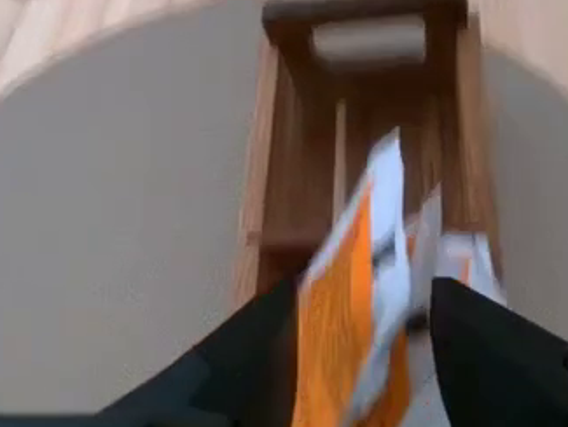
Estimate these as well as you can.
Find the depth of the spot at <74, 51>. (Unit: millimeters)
305
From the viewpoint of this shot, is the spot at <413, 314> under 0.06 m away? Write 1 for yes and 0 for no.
0
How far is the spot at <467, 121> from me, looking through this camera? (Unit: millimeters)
174
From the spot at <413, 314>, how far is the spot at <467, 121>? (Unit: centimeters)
7
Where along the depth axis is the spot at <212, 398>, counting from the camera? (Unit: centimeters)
6
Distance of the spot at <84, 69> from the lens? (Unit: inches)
12
